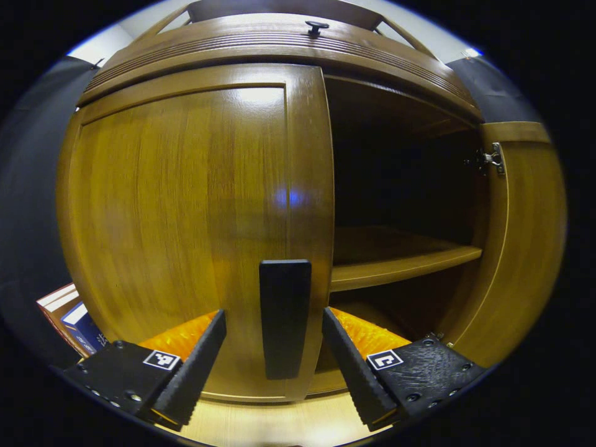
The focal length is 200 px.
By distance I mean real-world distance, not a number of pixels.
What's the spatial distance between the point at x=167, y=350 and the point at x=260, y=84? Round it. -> 0.21 meters
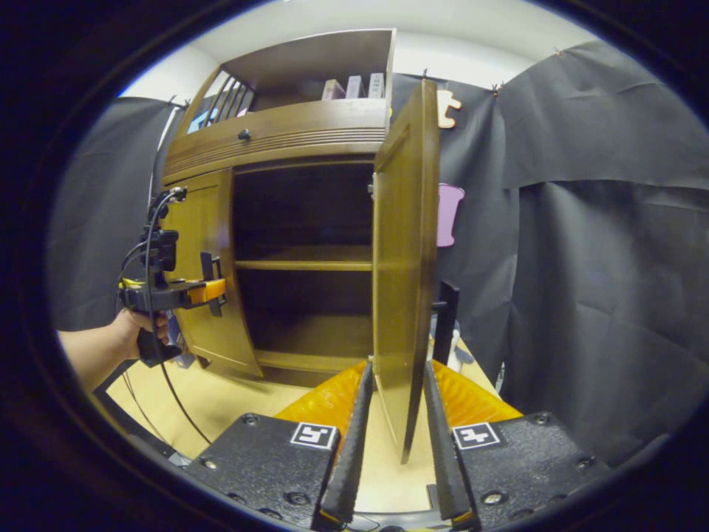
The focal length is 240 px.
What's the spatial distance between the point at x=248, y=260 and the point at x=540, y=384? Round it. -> 1.05 meters
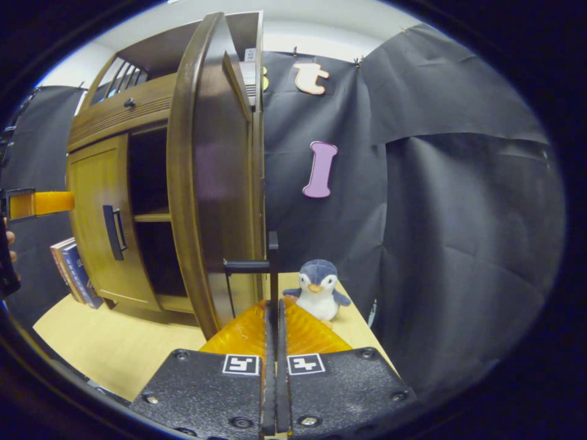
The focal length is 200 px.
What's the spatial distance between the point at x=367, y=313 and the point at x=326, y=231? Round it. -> 0.72 meters
